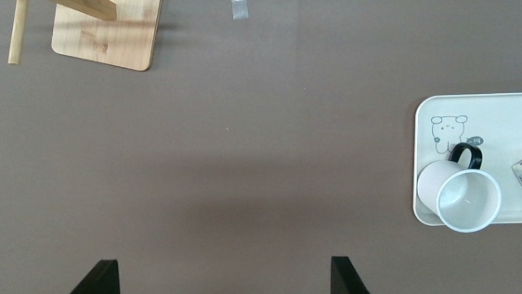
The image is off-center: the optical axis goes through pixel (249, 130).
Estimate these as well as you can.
[request] The camera defines the axes x right, y down, z forward. What's the position of the cup relative to it in inches?
[reply] (13.8, 4.1, 23.4)
[request] Give the 3D coordinates of the black loop handle relative to the camera origin, in inches, with the axis convention x right, y down, z forward.
[reply] (13.1, 1.3, 20.8)
